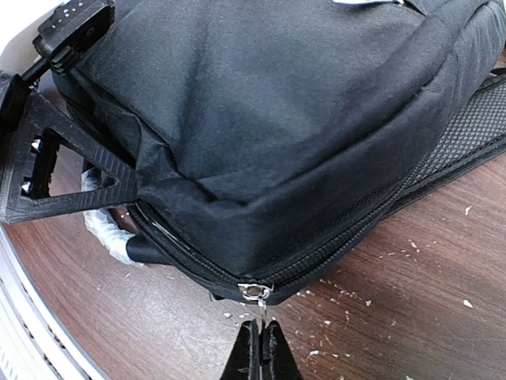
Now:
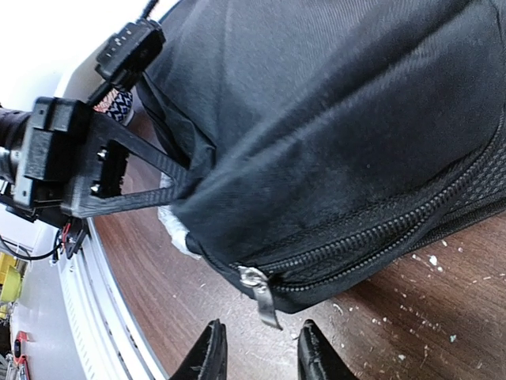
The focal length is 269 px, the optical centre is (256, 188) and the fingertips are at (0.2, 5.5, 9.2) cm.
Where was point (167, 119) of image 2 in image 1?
[97, 111]
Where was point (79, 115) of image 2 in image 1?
[15, 94]
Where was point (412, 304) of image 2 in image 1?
[330, 277]
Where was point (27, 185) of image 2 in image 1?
out of view
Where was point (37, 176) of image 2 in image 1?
out of view
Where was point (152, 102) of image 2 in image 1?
[77, 92]
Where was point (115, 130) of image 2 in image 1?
[52, 116]
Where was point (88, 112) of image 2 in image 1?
[24, 92]
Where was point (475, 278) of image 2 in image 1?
[381, 254]
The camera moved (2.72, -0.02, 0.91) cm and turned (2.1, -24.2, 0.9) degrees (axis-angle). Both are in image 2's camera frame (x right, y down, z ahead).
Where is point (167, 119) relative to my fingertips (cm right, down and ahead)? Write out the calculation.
Match in image 1: (97, 111)
Lens distortion: too large to triangulate
Depth by eye ≈ 19.5 cm
Right of the camera ≈ -6.9 cm
Down from the camera ≈ -5.3 cm
Offset = (right, down, depth) - fingertips = (-6.9, -5.3, 19.5) - (0.2, 5.5, 9.2) = (-7.1, -10.8, 10.3) cm
If I closed now, would that point be between the fingertips? no
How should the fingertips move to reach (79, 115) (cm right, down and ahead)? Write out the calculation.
Match in image 1: (15, 94)
Lens distortion: too large to triangulate
Depth by eye ≈ 12.8 cm
Right of the camera ≈ -10.3 cm
Down from the camera ≈ -4.2 cm
Offset = (right, down, depth) - fingertips = (-10.3, -4.2, 12.8) - (0.2, 5.5, 9.2) = (-10.5, -9.7, 3.6) cm
If I closed now, would that point be between the fingertips? no
